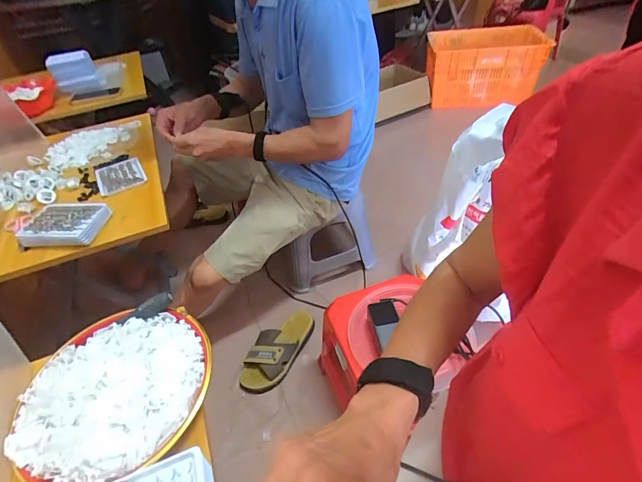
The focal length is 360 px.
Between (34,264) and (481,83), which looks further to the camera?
(481,83)

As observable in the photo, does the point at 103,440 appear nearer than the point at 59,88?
Yes

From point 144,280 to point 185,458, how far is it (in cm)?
101.4

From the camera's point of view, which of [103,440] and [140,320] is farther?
[140,320]

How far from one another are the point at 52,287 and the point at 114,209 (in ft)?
1.39

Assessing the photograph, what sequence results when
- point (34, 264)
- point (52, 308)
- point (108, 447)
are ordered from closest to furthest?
point (108, 447), point (34, 264), point (52, 308)

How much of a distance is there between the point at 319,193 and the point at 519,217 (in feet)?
2.33

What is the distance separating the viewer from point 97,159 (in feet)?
2.85

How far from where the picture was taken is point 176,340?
1.510 feet

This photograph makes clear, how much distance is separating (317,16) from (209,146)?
0.34 metres

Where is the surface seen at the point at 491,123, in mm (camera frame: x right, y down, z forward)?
(384, -266, 808)

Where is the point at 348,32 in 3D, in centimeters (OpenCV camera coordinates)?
(5.3, -40.8, 70.1)

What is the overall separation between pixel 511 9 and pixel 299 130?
2.29m

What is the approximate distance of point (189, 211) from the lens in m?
1.38

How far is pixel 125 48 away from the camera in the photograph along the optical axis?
5.731 ft

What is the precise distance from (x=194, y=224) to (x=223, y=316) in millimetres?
492

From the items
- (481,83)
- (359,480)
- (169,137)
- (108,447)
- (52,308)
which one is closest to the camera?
(359,480)

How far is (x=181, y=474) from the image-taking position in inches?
13.08

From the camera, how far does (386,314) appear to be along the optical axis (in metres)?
0.74

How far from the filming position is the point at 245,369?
38.20 inches

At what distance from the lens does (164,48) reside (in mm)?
1928

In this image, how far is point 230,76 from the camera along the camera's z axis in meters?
1.14

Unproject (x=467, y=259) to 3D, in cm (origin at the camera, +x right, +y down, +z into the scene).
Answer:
(14.9, 1.9, 36.2)
